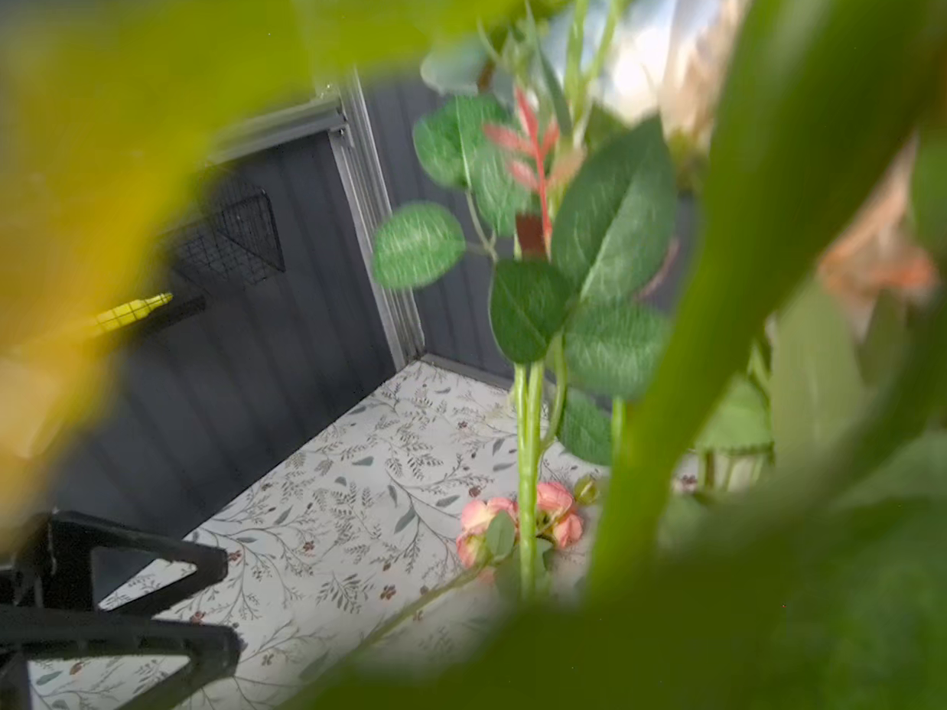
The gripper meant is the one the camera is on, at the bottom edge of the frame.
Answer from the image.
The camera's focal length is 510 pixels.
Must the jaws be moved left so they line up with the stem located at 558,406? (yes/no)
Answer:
No.
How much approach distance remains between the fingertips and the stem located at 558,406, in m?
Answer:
0.100 m.
